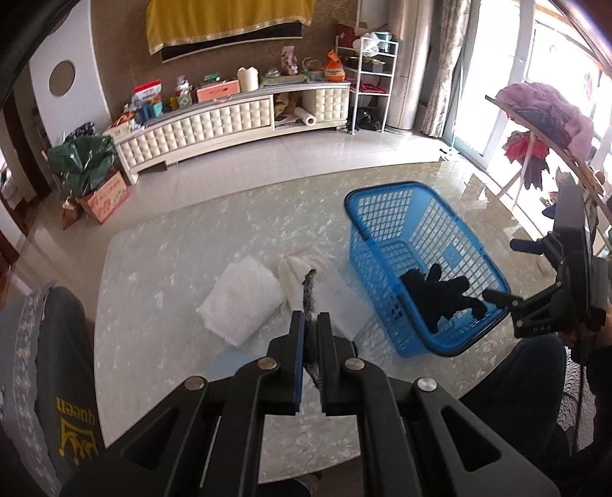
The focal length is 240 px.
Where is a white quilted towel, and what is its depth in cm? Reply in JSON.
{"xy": [245, 296], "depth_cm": 33.6}
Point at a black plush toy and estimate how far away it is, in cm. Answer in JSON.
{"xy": [436, 299], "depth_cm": 30.0}
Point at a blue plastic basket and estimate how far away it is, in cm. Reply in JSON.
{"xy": [402, 228], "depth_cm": 43.3}
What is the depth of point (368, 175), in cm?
58.7
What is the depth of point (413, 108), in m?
1.55
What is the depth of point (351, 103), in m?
1.50
